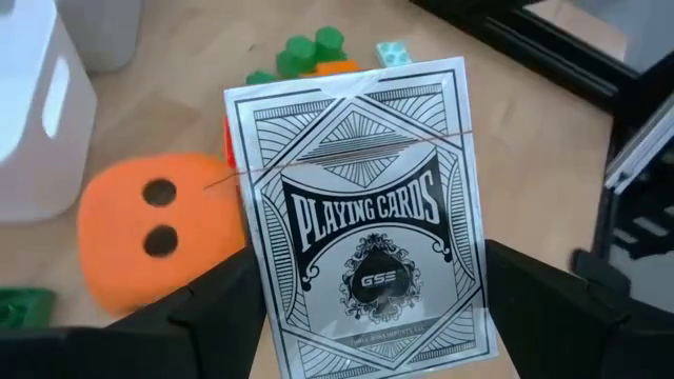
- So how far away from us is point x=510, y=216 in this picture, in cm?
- 31.9 centimeters
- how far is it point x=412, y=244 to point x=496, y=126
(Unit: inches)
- 12.3 inches
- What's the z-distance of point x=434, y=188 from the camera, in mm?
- 97 millimeters
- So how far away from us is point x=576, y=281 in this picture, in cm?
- 7.5 centimeters
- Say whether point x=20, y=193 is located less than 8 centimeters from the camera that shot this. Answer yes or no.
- No
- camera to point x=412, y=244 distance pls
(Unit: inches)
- 3.9 inches
